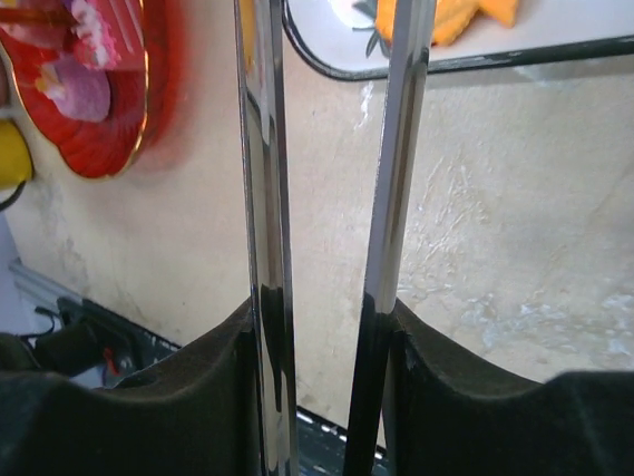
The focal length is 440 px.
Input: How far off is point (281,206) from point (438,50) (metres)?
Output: 0.118 metres.
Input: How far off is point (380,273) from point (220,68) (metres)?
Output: 0.228 metres.
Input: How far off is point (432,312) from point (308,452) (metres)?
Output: 0.190 metres.
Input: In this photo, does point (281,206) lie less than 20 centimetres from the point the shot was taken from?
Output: Yes.
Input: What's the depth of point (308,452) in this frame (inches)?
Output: 13.9 inches.
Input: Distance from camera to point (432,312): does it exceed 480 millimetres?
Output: No.
